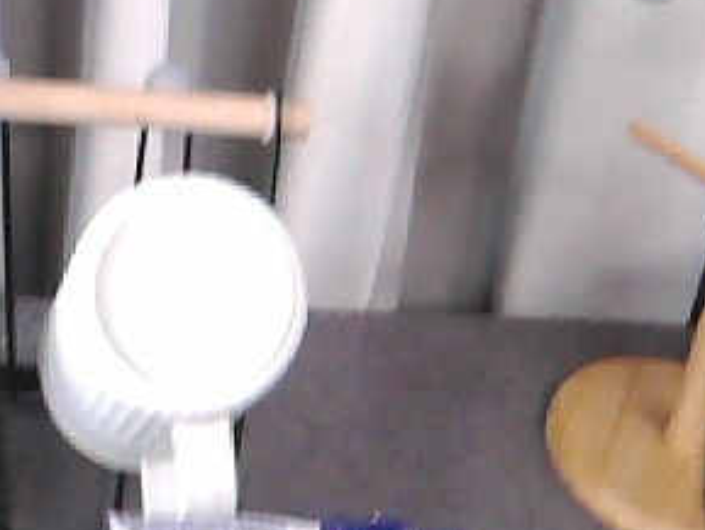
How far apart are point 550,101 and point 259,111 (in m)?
0.225

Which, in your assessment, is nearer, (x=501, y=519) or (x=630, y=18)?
(x=501, y=519)

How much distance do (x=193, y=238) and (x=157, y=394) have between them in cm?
4.8

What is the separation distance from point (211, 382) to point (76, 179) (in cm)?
20.9

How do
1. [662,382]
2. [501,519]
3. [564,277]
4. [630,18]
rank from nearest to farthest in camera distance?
[501,519] < [630,18] < [662,382] < [564,277]

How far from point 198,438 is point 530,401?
0.281 meters

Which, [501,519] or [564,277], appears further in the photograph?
[564,277]

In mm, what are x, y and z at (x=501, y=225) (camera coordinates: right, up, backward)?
(84, 22, -673)

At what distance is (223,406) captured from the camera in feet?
1.214

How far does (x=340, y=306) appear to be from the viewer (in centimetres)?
65.1

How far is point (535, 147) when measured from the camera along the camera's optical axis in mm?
632

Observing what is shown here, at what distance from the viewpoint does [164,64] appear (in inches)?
21.93

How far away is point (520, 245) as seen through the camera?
663mm

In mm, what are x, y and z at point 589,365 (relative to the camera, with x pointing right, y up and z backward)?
(127, -53, -651)

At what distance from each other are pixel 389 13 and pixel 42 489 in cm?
25.8

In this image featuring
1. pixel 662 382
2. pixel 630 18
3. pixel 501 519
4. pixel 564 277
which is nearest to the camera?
pixel 501 519

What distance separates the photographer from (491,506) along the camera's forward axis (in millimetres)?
544

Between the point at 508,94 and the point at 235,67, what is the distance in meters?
0.149

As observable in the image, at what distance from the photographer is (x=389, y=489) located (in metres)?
0.545

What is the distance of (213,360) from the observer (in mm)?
372

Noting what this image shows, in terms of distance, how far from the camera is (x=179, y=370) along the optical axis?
1.214ft

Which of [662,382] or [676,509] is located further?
[662,382]

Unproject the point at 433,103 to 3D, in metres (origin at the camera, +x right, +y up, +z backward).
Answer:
(0.040, 0.080, -0.591)
